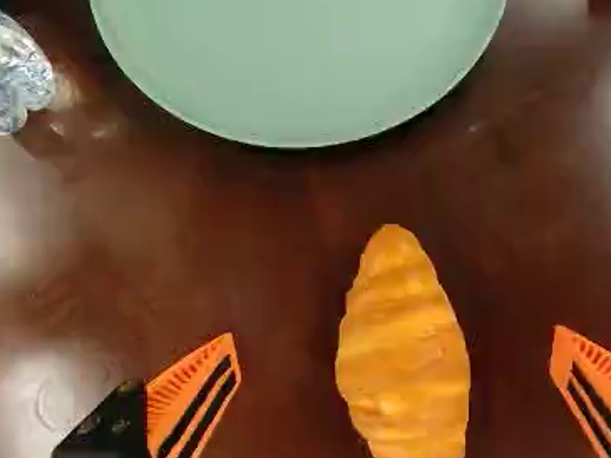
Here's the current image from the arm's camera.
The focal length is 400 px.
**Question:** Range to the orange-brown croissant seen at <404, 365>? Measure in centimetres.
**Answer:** roughly 18 centimetres

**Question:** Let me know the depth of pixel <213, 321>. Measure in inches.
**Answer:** roughly 10 inches

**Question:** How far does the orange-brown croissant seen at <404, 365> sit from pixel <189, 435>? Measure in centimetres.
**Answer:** roughly 9 centimetres

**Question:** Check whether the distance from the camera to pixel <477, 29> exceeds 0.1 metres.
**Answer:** yep

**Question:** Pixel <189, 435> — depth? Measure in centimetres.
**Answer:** roughly 15 centimetres

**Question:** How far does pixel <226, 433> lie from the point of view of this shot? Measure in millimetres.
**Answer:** roughly 232 millimetres

